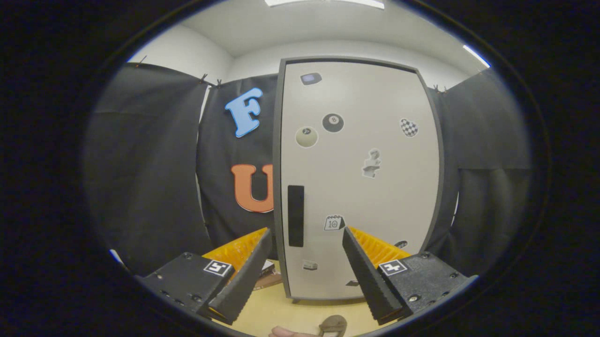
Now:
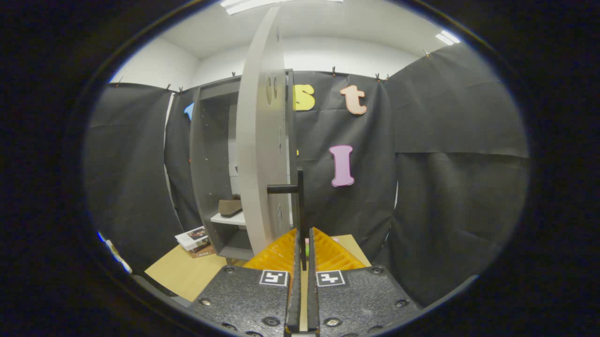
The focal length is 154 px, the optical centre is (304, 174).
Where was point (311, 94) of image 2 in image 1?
hidden
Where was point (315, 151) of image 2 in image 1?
hidden
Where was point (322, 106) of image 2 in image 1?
hidden
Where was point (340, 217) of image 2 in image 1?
hidden
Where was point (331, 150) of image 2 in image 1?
hidden
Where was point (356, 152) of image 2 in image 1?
hidden
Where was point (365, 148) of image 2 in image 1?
hidden
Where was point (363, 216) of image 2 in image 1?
hidden
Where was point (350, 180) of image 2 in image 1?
hidden
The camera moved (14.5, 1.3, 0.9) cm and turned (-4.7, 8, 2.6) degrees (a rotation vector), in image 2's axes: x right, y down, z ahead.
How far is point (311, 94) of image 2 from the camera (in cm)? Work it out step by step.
Same point in image 1: hidden, so can't triangulate
Estimated depth ~ 93.1 cm
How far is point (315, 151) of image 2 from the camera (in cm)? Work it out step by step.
Same point in image 1: hidden, so can't triangulate
Estimated depth ~ 98.7 cm
